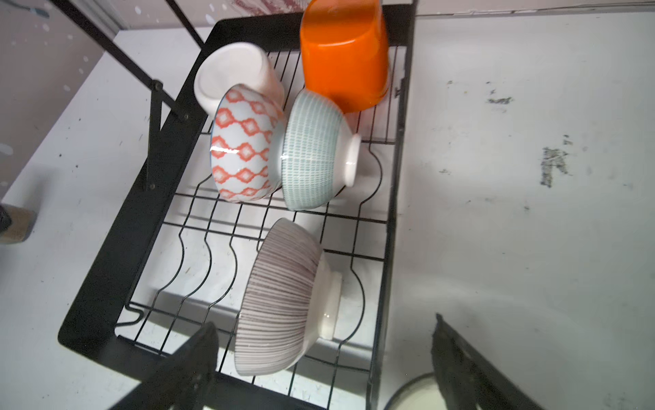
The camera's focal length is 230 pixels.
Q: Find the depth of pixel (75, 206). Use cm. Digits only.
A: 36.7
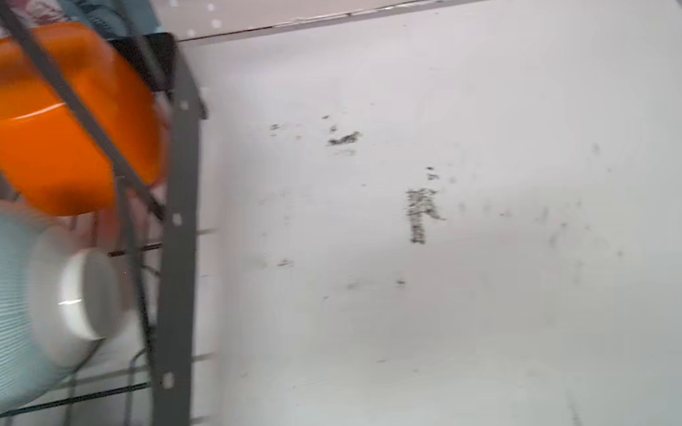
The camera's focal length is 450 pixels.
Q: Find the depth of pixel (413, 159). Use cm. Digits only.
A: 36.0
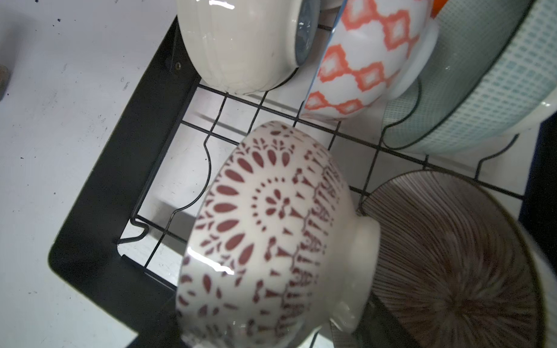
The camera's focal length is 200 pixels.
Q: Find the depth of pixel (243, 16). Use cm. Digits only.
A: 11.3
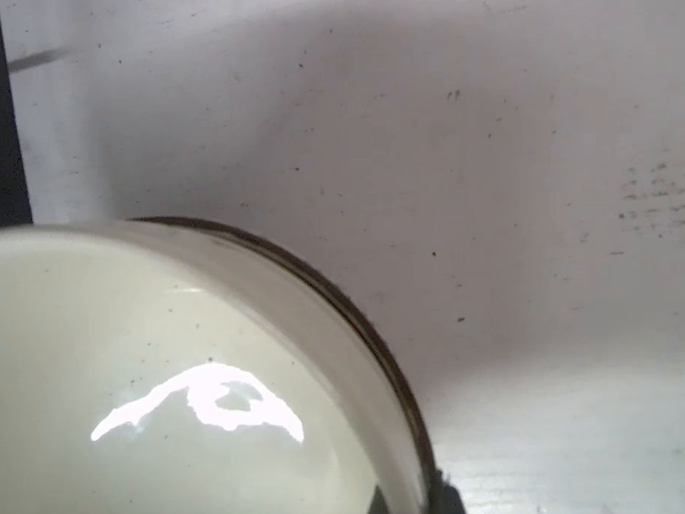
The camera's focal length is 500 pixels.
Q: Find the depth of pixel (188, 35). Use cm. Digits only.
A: 17.0
